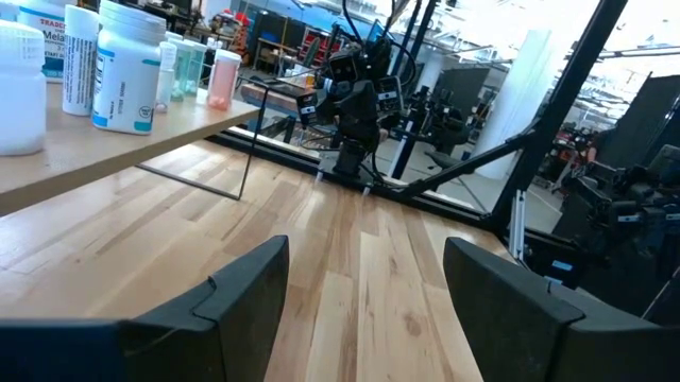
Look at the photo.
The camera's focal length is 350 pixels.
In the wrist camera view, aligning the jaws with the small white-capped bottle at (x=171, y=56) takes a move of 0.169 metres left and 0.067 metres up.
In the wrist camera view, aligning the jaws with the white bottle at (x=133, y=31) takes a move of 0.150 metres left and 0.080 metres up.
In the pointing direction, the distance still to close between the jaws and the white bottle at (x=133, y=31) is 0.153 metres.
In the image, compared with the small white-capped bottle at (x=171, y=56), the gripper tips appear lower.
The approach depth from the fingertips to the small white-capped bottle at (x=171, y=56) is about 0.244 metres.
